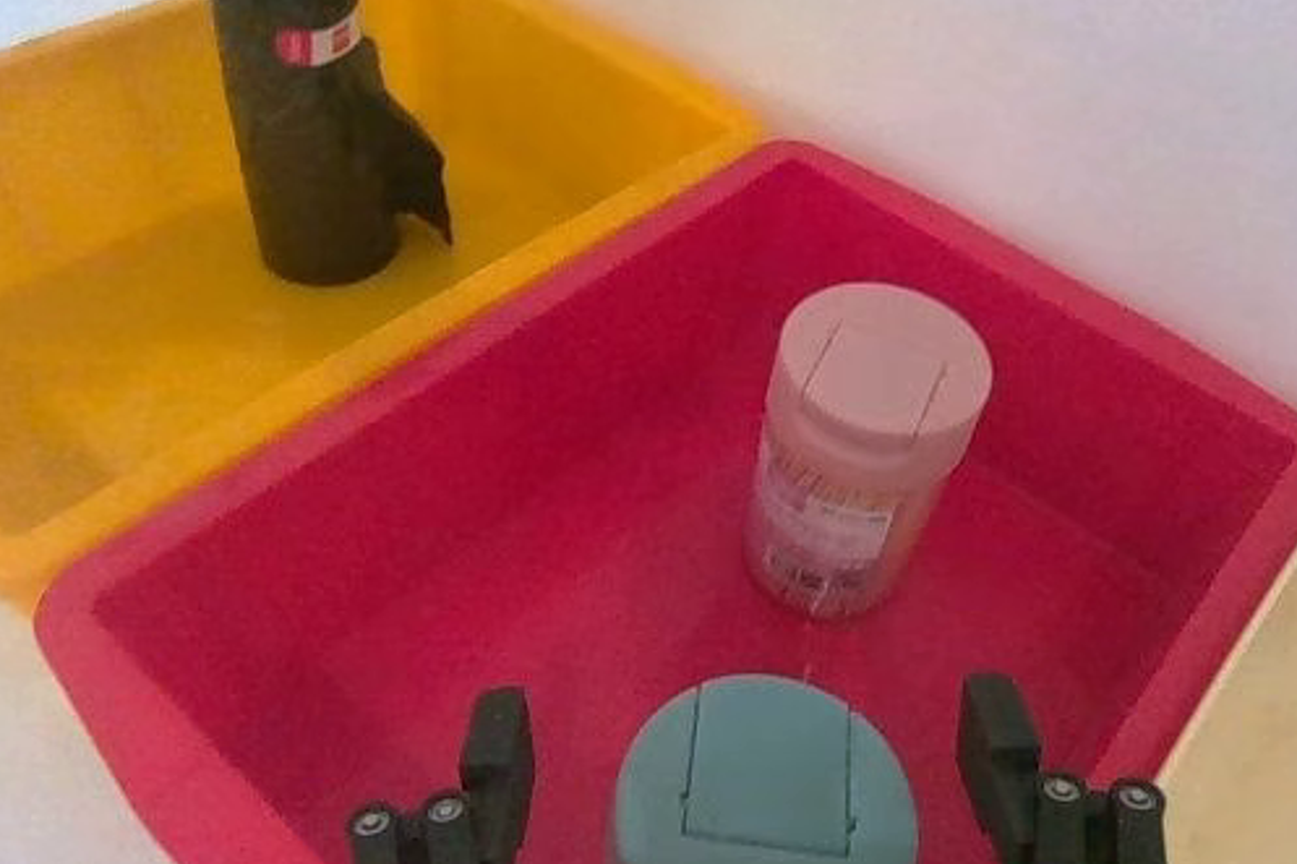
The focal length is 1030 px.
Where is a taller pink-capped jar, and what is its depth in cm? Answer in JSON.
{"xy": [865, 447], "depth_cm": 22.7}
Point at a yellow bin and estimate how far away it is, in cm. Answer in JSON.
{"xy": [45, 458], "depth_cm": 29.6}
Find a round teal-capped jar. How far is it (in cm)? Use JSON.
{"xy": [765, 802], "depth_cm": 16.4}
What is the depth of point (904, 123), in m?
0.316
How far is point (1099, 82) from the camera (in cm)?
27.1
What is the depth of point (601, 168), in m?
0.364
